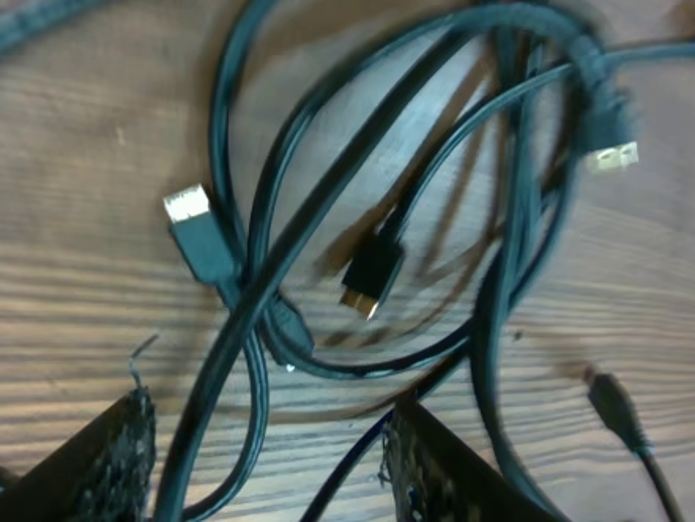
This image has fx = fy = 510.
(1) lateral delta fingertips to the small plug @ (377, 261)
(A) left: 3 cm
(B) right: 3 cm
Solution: B
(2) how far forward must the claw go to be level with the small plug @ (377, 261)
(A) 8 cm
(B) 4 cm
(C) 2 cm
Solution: A
